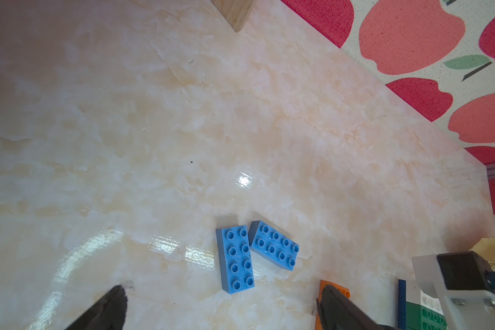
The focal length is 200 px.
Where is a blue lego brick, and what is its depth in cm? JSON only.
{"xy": [237, 280], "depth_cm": 21.6}
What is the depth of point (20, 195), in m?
0.180
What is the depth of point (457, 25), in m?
0.376
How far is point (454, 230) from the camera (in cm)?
44.6
